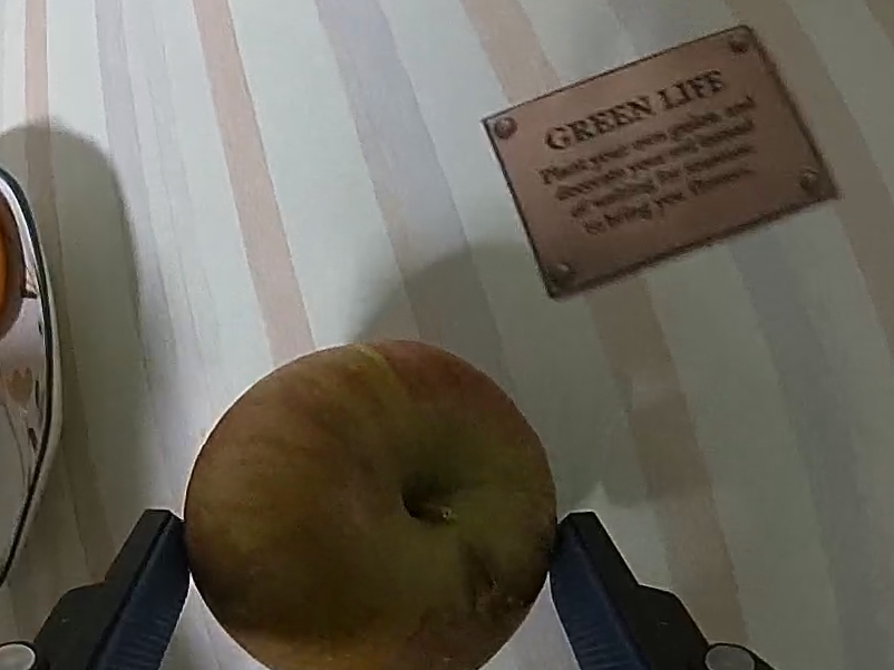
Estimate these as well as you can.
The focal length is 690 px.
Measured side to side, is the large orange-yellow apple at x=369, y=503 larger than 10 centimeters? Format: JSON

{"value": false}

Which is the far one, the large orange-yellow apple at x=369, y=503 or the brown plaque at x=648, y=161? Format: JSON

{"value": "brown plaque"}

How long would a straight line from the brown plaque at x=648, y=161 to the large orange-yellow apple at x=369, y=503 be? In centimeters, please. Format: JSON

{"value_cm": 10.0}

